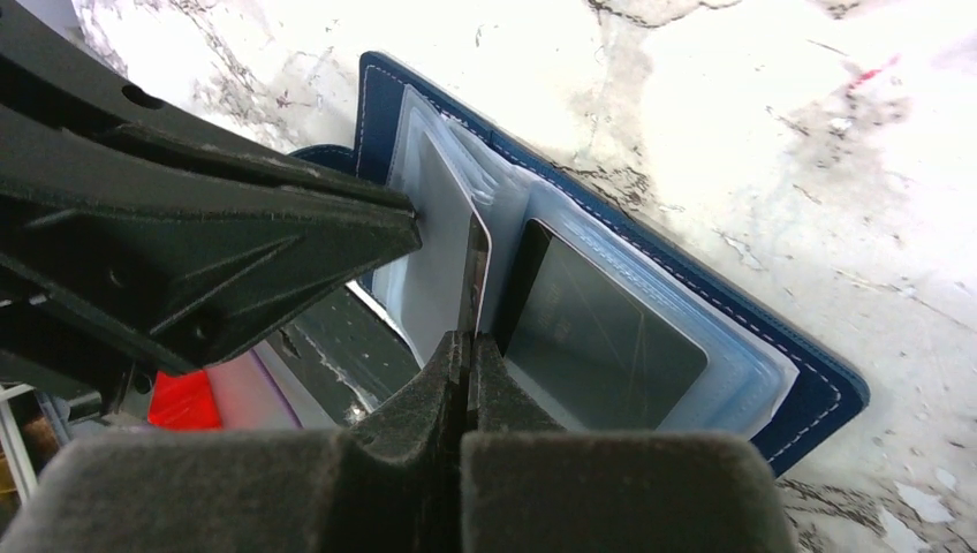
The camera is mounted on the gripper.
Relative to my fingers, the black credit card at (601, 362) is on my right.
